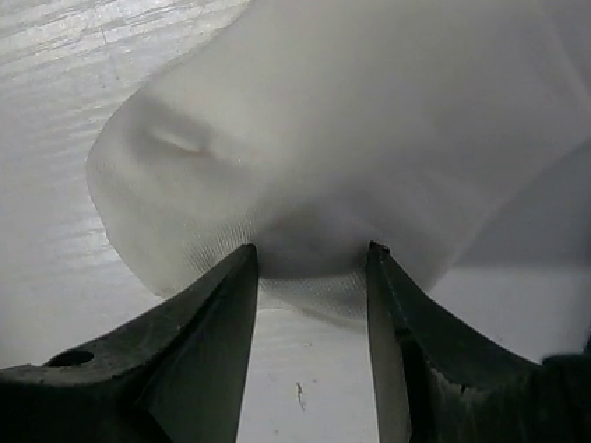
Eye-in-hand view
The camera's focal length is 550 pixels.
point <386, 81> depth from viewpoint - 12.6 centimeters.
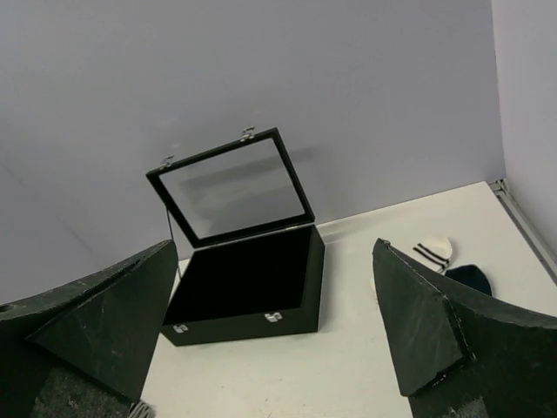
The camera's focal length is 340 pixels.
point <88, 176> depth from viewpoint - 91.9 centimeters.
